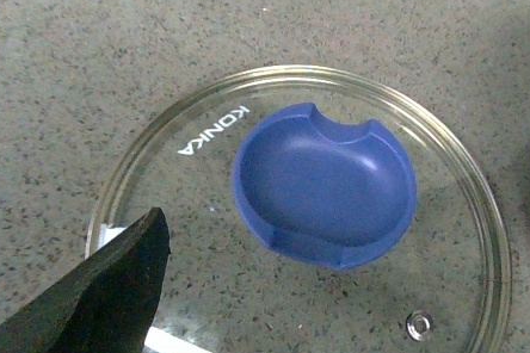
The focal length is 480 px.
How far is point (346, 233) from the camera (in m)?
0.152
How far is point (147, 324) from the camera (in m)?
0.092
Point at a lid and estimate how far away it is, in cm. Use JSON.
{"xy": [257, 328], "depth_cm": 17.4}
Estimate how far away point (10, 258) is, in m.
0.179
